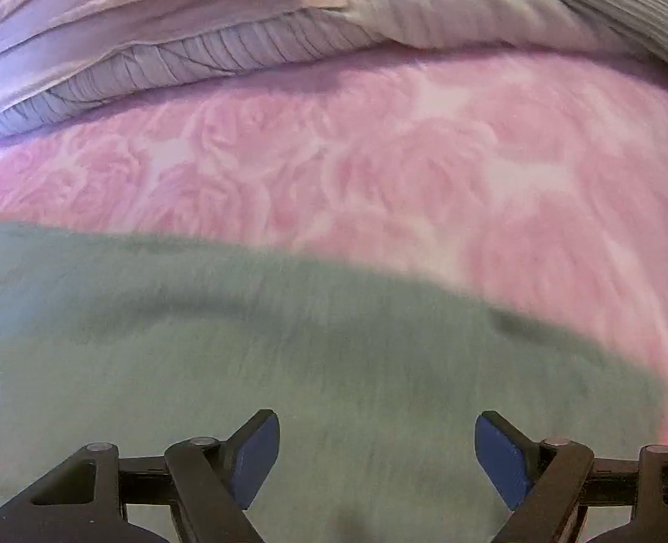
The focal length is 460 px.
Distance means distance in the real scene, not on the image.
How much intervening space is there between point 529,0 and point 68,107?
586 mm

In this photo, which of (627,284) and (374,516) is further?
(627,284)

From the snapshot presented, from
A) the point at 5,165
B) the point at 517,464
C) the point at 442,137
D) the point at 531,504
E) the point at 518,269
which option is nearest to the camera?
the point at 531,504

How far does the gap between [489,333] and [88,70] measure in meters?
0.551

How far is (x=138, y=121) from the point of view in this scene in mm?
528

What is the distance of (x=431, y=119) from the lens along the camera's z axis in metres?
0.439

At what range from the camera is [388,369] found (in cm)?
26.7

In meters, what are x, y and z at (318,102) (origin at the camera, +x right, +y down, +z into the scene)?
(-0.020, -0.181, 0.481)

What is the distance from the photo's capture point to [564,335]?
10.05 inches

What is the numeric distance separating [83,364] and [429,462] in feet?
0.830

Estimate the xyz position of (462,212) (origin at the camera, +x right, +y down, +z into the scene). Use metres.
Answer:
(0.102, -0.048, 0.363)

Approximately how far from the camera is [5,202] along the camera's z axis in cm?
49.9

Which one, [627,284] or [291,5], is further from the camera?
[291,5]

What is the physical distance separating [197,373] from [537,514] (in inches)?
10.21

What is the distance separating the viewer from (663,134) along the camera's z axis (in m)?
0.390

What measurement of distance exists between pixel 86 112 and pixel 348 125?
1.228 ft

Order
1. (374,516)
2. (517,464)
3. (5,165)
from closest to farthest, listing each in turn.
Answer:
(517,464) → (374,516) → (5,165)

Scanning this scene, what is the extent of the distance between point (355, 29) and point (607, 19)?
0.922ft

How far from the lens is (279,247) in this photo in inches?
14.63

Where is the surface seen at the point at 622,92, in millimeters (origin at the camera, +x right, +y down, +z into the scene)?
(324, -216, 437)

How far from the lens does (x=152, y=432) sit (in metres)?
0.263

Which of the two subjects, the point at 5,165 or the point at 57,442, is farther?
the point at 5,165

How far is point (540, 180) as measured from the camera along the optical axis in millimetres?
371
